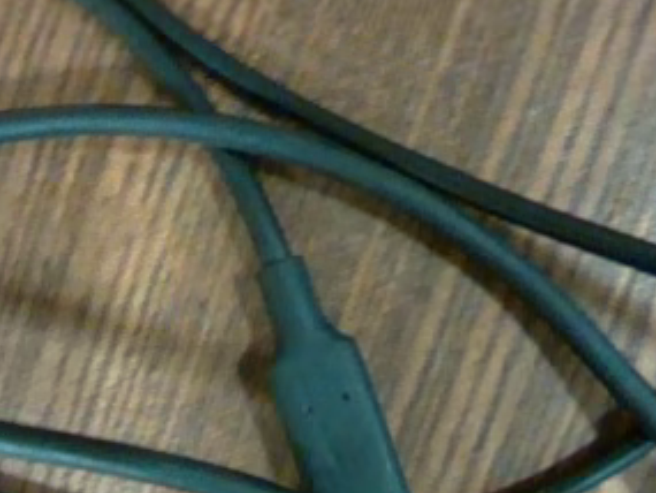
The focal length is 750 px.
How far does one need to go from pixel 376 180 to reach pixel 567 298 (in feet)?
0.091

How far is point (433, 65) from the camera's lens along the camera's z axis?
0.332 feet

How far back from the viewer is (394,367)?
98 mm

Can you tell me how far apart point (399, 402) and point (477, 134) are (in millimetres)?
37

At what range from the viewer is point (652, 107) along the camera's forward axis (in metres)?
0.098

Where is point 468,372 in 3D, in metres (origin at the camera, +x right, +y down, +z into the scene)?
(0.018, 0.016, 0.097)

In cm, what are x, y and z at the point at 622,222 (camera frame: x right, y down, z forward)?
(3.8, -0.3, 9.7)

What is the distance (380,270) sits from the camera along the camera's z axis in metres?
0.100

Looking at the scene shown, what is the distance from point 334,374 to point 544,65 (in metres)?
0.048

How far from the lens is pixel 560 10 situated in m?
0.100

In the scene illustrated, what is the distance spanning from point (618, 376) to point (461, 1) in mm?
52

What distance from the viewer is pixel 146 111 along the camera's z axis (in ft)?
0.318

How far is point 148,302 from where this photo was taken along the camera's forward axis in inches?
4.04

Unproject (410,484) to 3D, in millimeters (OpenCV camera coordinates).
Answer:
(11, 31, 96)

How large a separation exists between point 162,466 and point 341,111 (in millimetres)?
52

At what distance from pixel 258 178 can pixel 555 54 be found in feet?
0.138

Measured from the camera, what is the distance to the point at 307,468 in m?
0.092

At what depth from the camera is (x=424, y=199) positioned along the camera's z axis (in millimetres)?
94
